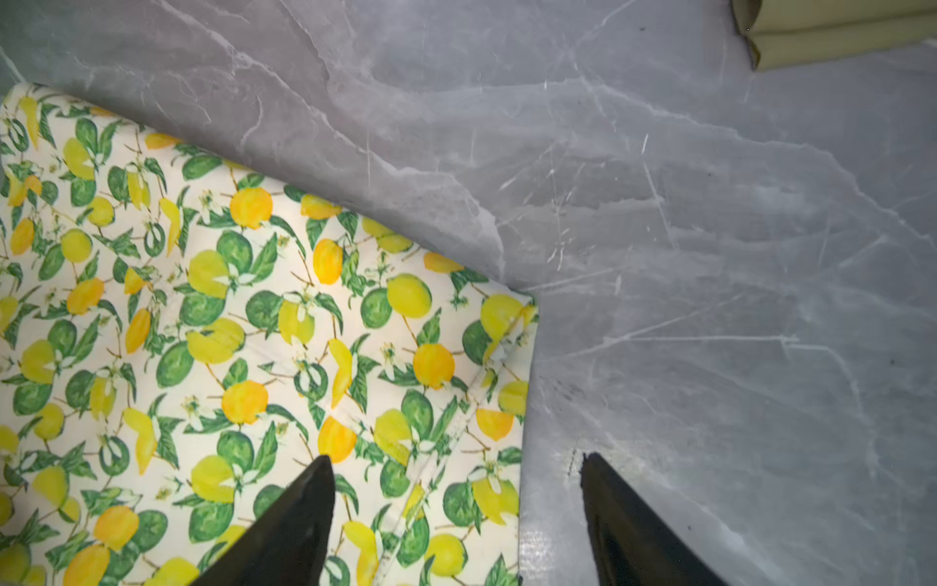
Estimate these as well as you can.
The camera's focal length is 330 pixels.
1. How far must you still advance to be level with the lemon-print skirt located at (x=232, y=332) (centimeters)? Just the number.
8.9
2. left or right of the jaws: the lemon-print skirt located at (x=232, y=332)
left
